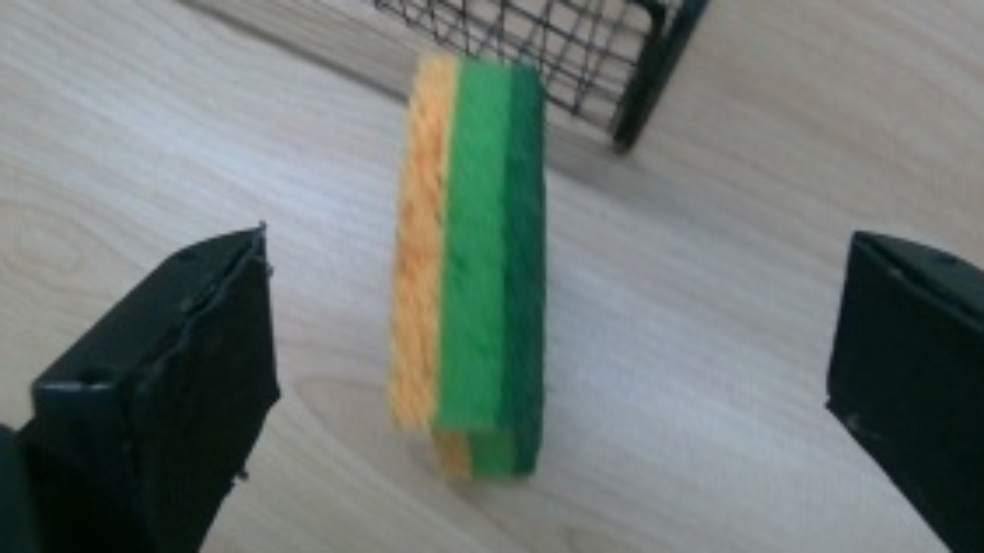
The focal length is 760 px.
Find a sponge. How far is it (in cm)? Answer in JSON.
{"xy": [467, 260], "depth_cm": 13.5}
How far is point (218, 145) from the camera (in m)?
0.25
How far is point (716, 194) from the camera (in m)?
0.24
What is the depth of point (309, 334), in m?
0.23
